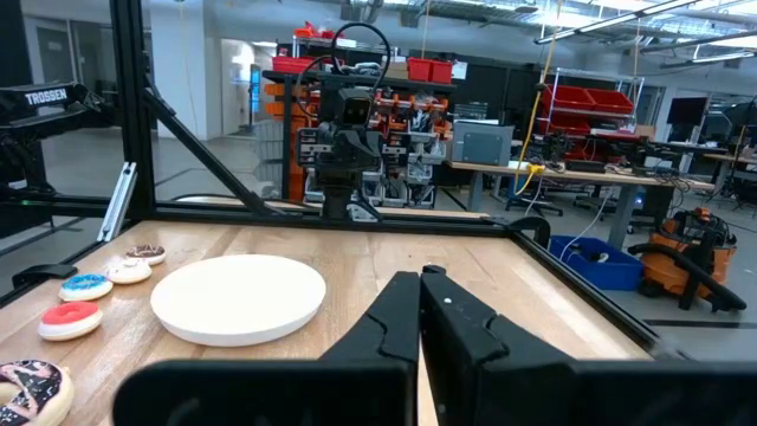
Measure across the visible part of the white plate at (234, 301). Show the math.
Physical span ≈ 18.1 cm
Opposite edges: (150, 300), (322, 300)
Span in pixels = 322 - 150 = 172 px
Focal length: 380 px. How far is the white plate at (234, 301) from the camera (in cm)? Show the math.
Distance = focal length × physical span / span in pixels = 380 × 18.1 / 172 = 40.0 cm
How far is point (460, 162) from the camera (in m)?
2.23
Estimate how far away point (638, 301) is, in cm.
227.1
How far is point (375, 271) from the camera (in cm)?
57.2
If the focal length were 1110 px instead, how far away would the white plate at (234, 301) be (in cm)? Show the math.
Distance = focal length × physical span / span in pixels = 1110 × 18.1 / 172 = 116.8 cm
